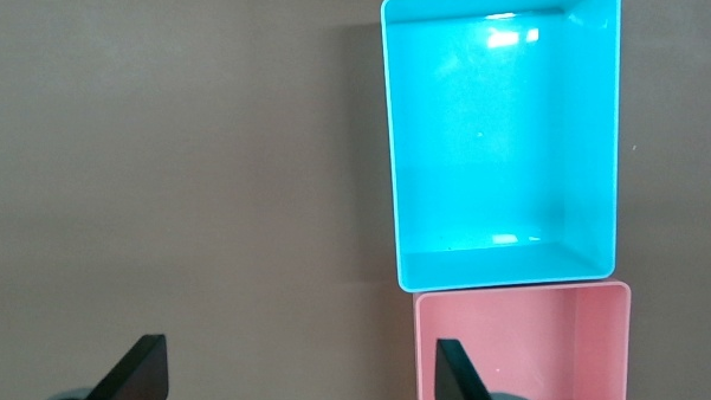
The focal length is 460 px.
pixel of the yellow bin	No yellow bin in this image.
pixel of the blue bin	(501, 272)
